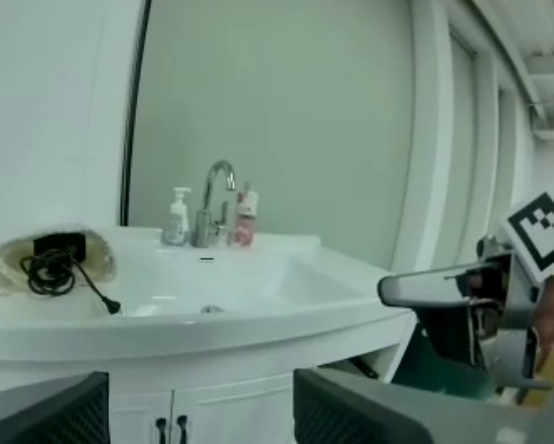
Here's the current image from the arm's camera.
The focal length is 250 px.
[request] Please compute the straight-line distance between the bag @ (14, 267) and the surface at (375, 280). (in centimetres)
[reply] I'd say 82.2cm.
[request] Next, the distance between the surface at (221, 342) and the surface at (84, 111). (in centimetres)
[reply] About 71.1cm.
[request] Need the closer of the surface at (112, 278) and the bag @ (14, 267) to the camera.
[reply] Closer: the bag @ (14, 267)
[request] For the surface at (364, 195) and the surface at (432, 364), whose distance to the camera is larger?
[reply] The surface at (364, 195) is more distant.
[request] Give me the range from the camera to the surface at (394, 210). (in centimetres)
[reply] I'd say 159.9cm.
